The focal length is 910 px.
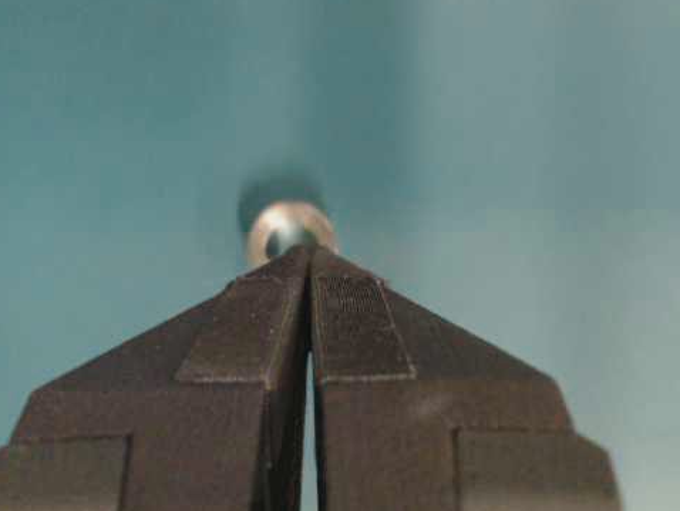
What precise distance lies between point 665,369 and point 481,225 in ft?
0.228

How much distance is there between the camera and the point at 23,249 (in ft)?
0.839

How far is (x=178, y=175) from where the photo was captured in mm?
255

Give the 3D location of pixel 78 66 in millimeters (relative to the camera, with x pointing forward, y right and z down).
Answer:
(251, -73, -53)

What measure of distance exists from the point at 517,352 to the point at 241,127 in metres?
0.103

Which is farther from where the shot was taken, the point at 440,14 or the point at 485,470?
the point at 440,14

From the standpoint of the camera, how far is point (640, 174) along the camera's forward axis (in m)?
0.261

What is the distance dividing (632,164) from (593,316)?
45 mm

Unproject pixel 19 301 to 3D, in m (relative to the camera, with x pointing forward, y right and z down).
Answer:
(0.257, -0.091, 0.013)

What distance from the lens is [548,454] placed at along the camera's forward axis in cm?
7.4

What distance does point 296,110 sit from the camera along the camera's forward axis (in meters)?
0.255

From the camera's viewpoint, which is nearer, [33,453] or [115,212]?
[33,453]

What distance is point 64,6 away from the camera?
0.249 metres

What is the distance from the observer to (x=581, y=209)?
0.858ft

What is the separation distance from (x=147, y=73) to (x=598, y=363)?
154 millimetres

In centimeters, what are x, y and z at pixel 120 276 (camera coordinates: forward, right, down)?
(25.8, -6.3, 0.6)

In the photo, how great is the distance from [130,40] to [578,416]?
169mm

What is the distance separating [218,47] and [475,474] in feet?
0.658

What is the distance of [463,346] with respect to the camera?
94 mm

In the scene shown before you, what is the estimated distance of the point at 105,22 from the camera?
0.821 ft

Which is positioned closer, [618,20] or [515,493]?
[515,493]
